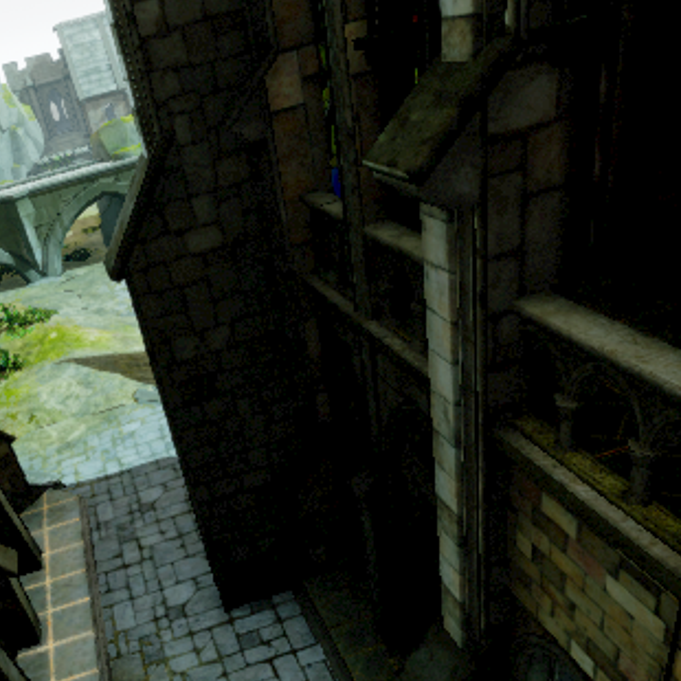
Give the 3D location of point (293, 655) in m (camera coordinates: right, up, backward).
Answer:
(-0.89, -6.15, -12.90)

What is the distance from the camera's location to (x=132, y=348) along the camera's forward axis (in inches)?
1118

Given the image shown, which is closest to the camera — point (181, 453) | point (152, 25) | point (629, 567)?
point (629, 567)

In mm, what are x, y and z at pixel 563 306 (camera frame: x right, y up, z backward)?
(1785, 205, -6431)

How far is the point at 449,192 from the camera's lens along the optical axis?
20.1 ft

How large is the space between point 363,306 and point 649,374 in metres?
5.16

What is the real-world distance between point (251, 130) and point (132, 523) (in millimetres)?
10814

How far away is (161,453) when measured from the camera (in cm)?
2053

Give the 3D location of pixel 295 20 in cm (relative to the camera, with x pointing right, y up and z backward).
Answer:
(-75, 428, -1087)

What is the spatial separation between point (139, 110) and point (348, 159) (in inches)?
137

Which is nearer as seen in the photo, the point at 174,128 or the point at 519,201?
the point at 519,201

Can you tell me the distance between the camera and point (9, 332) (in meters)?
28.8

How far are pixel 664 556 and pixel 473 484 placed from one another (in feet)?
7.75

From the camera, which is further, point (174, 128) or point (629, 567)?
point (174, 128)

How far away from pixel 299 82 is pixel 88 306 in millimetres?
26062

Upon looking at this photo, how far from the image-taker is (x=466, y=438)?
728cm

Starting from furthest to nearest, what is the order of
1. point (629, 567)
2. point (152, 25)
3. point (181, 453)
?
point (181, 453) → point (152, 25) → point (629, 567)

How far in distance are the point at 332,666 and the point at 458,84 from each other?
34.0ft

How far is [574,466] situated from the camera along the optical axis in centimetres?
634

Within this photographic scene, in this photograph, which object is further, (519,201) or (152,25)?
(152,25)

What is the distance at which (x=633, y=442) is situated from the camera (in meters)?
5.75

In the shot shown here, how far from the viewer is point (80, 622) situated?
45.3 feet

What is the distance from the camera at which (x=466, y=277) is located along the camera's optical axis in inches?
260
